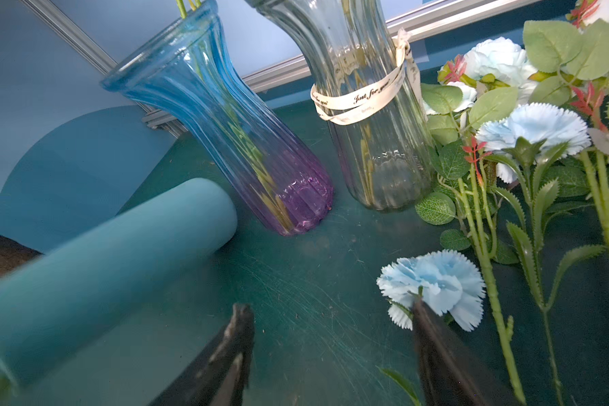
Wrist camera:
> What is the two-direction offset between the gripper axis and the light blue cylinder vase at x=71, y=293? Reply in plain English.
Aligning the claw with the light blue cylinder vase at x=71, y=293 in the gripper's frame takes 8.9 inches to the left and 3.1 inches down.
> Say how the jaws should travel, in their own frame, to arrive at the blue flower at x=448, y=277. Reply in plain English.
Measured from the fingertips in the end effector's frame, the blue flower at x=448, y=277 lies 3.2 inches to the right, 1.1 inches down and 2.0 inches forward.
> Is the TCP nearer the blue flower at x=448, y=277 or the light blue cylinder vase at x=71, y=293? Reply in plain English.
In the comparison of the blue flower at x=448, y=277 and the light blue cylinder vase at x=71, y=293, the gripper's nearest is the blue flower.
